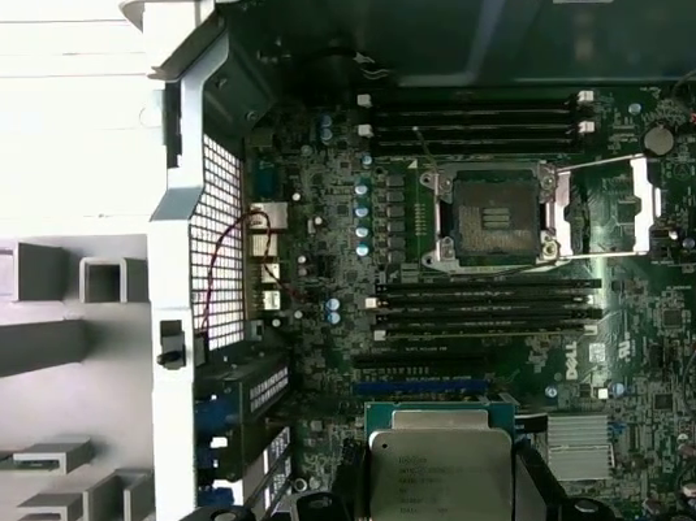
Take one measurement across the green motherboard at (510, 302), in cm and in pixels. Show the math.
Actual size ≈ 29.6 cm
Endpoints: (261, 307), (692, 300)
Apparent size = √((692 - 261)² + (307 - 300)²) = 431 px
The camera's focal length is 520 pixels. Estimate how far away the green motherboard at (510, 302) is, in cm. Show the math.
Distance from the camera = focal length × actual size / apparent size = 520 × 29.6 / 431 = 35.7 cm
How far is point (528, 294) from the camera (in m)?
0.354
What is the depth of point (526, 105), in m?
0.354
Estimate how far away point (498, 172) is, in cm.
35.6
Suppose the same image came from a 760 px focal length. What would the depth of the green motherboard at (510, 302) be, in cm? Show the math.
Distance from the camera = focal length × actual size / apparent size = 760 × 29.6 / 431 = 52.2 cm
